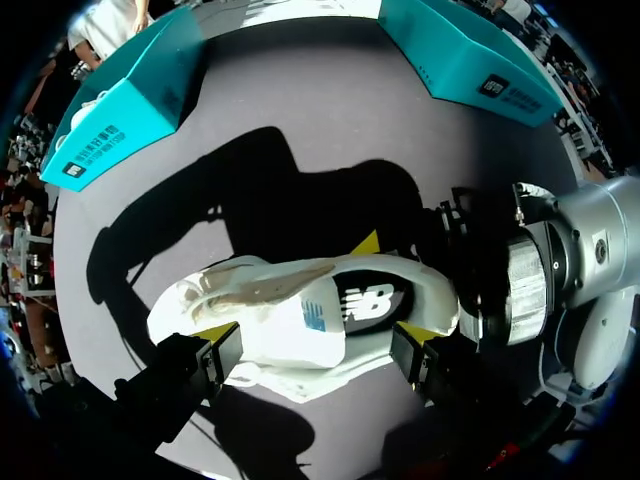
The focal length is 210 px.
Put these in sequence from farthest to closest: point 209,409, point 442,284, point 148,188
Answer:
1. point 148,188
2. point 209,409
3. point 442,284

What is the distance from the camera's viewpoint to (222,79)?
0.249 metres

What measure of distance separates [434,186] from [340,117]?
0.493 ft

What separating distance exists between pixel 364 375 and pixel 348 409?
57 mm

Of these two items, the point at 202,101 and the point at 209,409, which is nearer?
the point at 209,409

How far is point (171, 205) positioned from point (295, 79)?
0.839ft

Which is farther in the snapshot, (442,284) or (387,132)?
(387,132)

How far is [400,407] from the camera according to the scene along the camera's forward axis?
205 mm

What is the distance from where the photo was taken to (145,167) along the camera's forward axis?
0.236 m

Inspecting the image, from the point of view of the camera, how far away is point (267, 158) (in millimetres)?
235

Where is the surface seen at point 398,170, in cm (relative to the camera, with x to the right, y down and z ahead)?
(9.8, -9.1, 23.3)

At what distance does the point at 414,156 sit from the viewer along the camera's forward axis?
23.5 cm

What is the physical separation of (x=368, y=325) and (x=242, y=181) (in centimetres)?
20.8

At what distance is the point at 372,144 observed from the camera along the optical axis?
0.775 feet

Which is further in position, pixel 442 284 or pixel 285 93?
pixel 285 93

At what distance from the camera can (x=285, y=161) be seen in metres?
0.234

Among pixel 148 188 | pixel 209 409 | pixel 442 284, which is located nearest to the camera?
pixel 442 284

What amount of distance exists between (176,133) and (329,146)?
0.240 metres

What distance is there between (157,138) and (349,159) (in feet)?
0.996

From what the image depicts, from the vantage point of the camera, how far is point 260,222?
228 millimetres

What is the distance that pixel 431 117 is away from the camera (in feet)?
0.794

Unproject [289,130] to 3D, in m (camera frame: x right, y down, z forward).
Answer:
(-0.036, -0.145, 0.238)

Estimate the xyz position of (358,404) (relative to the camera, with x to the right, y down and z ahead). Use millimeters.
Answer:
(51, 200, 207)
